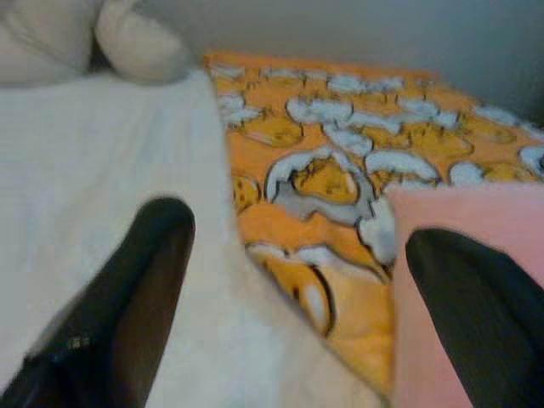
(1) How far is the spot at pixel (343, 91) from where the picture was taken? Tell me briefly.
Solution: About 90.2 centimeters.
(2) How far back from the lens is the spot at pixel (339, 235)? Tell me briefly.
Solution: Close to 41.0 centimeters.
(3) quick q: the spot at pixel (135, 115) farther from cam than the spot at pixel (375, 233)? Answer yes or no.
Solution: yes
(4) what depth is the spot at pixel (135, 23) at
Answer in a sentence.
Solution: The camera is 78.6 centimeters from the spot at pixel (135, 23).
(5) Guess how far the spot at pixel (310, 218) is from the lens. Tell me briefly.
Solution: Around 42.7 centimeters.
